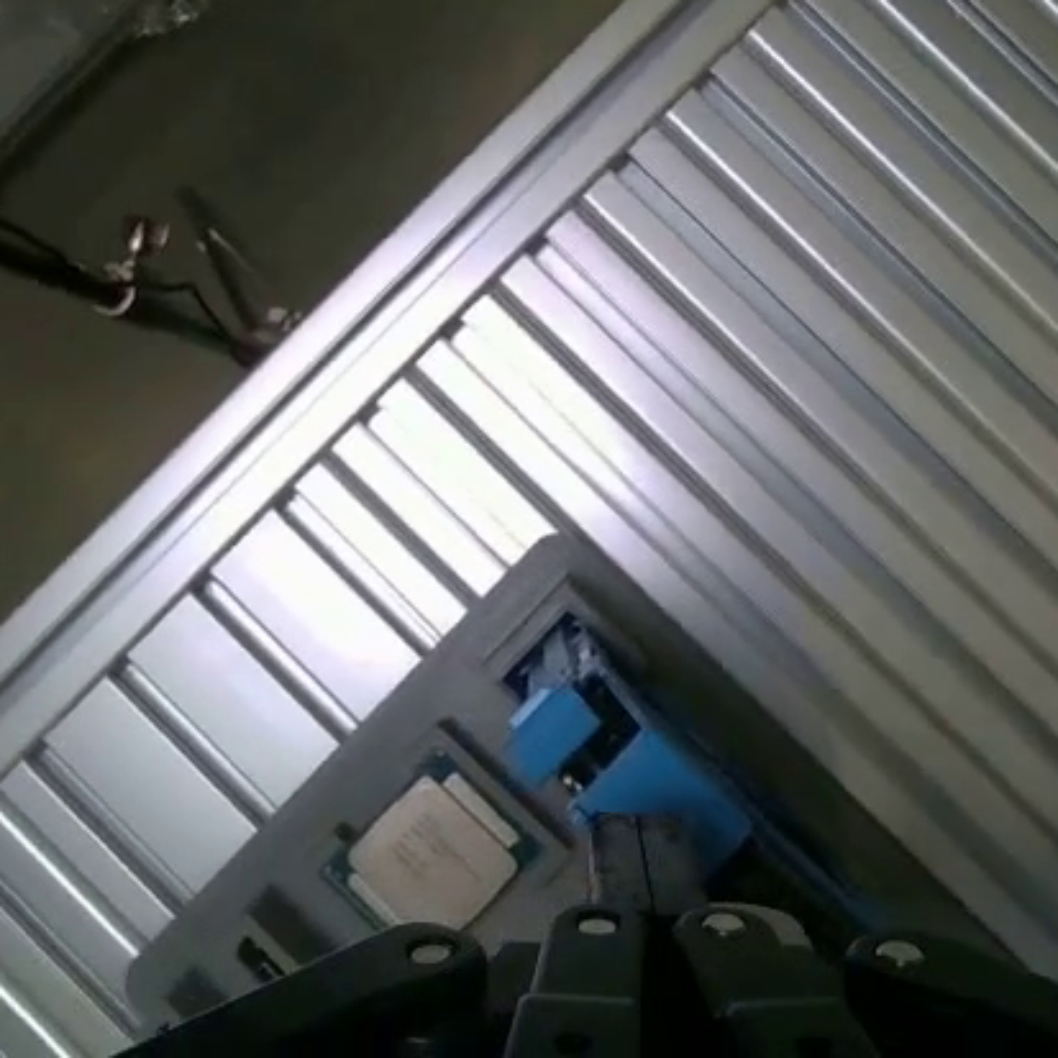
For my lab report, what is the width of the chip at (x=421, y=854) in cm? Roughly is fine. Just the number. 5
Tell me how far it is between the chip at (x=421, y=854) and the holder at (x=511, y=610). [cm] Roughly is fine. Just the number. 8
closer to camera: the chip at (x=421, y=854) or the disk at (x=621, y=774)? disk
